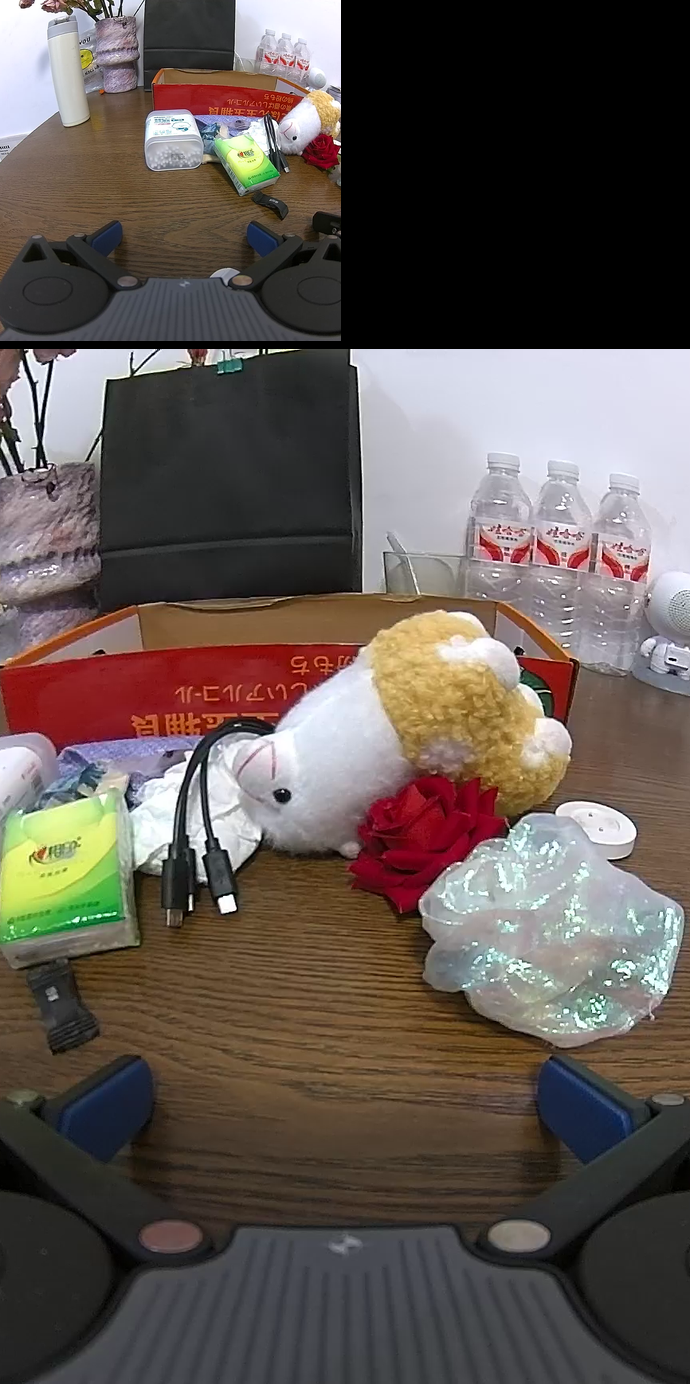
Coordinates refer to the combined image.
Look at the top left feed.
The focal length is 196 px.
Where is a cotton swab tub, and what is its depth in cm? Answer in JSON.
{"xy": [173, 142], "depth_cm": 20.3}
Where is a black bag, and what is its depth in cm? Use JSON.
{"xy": [189, 34], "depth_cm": 42.8}
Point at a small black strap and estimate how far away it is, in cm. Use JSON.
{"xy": [270, 204], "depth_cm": 17.0}
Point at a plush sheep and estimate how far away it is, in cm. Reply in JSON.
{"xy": [306, 123], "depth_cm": 21.6}
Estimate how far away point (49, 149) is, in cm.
26.9
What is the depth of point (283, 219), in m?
0.164
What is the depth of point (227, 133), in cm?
25.5
